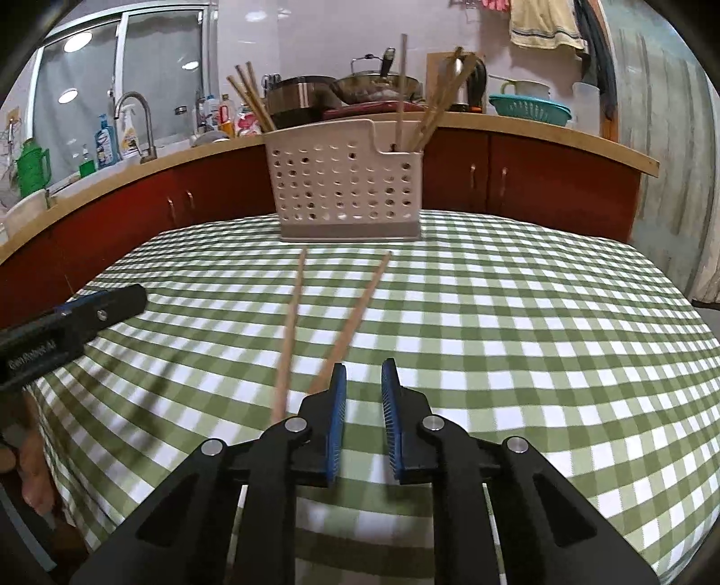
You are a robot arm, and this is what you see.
1. Distance of the holder seen at (345, 180) from camera < 22 cm? (yes/no)
No
2. How far is the holder seen at (345, 180) from the checked tablecloth seen at (494, 315)? Report lengths in centimetres. Digits only.
21.1
3. How far away from the viewer does the checked tablecloth seen at (494, 315) sit? Report lengths in centimetres. Digits only.
19.4
4. Please estimate how far the point at (396, 247) lies from the point at (428, 276). Report lengths in centimetres. Digits only.
7.4
5. Report the depth value at the point at (396, 247). Report lengths in centimetres. Digits only.
30.7
6. what depth is the point at (264, 356) at
Report lengths in centimetres. Digits only.
17.2
7. Is the point at (231, 280) or is the point at (154, 334) the farther one from the camera?
point at (231, 280)
8. What depth would a depth sensor at the camera report for the point at (567, 341)? Report lengths in centimetres. Digits only.
16.0
